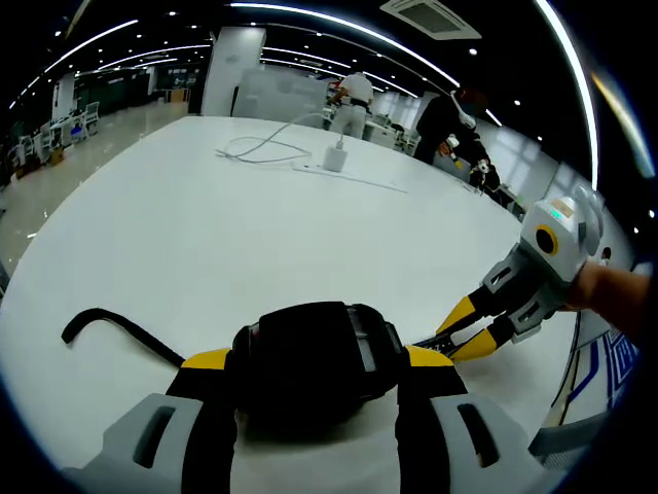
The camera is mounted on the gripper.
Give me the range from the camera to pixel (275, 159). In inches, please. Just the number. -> 17
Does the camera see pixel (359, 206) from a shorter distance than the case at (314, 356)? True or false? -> False
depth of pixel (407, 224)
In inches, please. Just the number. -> 14
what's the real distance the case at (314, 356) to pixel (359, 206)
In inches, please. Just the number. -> 13
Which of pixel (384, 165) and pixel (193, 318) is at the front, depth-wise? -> pixel (193, 318)
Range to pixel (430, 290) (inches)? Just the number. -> 10
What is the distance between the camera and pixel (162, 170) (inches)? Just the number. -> 12
